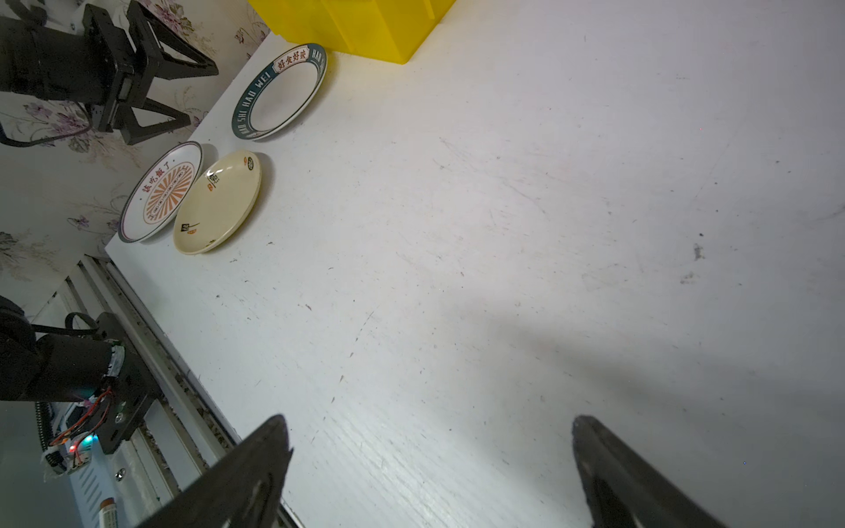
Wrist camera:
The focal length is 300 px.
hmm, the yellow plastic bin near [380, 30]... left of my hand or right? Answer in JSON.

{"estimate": "left"}

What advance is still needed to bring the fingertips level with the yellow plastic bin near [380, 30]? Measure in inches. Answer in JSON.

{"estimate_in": 14.2}

